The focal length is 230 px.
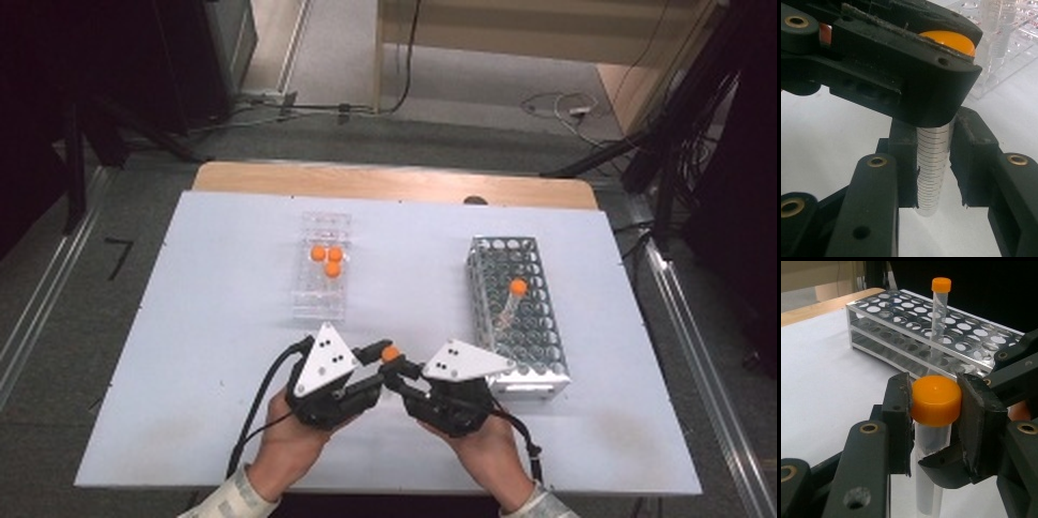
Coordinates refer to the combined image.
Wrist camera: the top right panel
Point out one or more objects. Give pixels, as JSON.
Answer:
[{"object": "clear graduated plastic tube", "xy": [933, 165]}]

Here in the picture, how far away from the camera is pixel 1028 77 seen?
27.1 centimetres

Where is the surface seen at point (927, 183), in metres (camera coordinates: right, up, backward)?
(0.008, -0.026, -0.110)

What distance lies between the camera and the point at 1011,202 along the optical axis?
61mm

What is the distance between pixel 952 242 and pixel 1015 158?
0.393 feet

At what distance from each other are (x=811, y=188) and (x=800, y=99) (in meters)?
0.12

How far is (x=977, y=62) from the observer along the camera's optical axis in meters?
0.23

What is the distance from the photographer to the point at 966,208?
0.598 ft

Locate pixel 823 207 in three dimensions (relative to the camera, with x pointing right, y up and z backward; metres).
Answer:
(-0.025, -0.023, -0.069)

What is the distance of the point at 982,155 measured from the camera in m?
0.08

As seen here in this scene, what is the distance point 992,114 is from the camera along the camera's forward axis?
0.787 ft

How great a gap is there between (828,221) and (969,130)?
0.175ft

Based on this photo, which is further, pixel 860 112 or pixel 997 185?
pixel 860 112

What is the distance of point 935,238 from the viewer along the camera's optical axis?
0.560 ft

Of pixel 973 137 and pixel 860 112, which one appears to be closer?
pixel 973 137

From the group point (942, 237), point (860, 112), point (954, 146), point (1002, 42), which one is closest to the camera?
point (954, 146)

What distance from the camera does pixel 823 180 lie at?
21.1 centimetres
